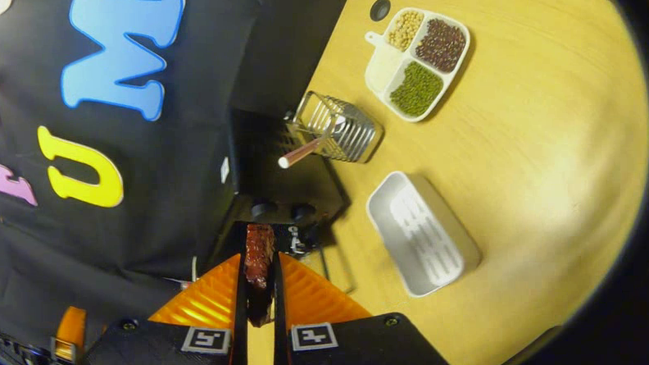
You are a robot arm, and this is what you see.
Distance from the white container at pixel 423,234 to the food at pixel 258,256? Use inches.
8.5
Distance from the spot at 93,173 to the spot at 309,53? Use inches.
29.2
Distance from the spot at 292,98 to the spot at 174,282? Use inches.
38.8
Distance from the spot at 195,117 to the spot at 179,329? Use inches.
24.5
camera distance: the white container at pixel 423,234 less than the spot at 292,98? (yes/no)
Yes.
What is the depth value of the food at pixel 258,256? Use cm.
12.6
